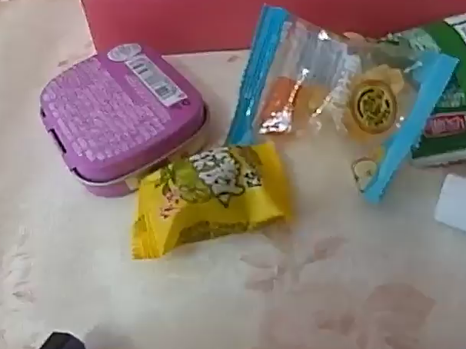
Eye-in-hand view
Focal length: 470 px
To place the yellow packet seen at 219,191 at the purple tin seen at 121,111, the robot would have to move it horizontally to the left in the image.
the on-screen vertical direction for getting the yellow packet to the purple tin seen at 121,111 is up
